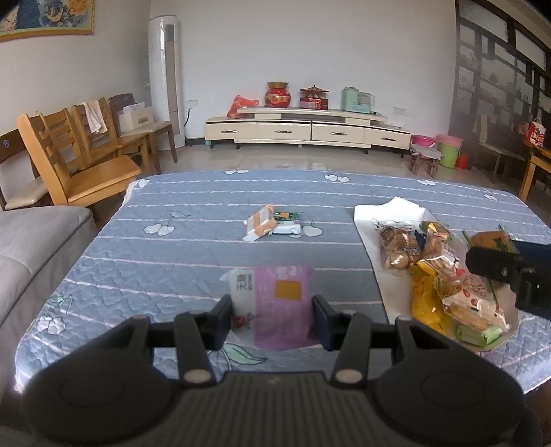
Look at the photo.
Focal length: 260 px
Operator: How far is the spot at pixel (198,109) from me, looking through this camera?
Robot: 2.5 meters
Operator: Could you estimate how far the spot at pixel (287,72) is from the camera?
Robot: 2.2 meters
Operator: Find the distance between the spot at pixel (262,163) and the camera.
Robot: 2.2 meters
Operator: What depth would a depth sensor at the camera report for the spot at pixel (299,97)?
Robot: 2.4 meters
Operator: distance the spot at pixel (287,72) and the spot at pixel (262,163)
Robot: 1.1 meters
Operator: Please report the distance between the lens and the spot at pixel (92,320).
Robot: 0.3 meters
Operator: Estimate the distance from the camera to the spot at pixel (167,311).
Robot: 0.3 meters
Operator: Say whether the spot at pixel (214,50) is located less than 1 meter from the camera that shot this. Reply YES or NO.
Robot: NO
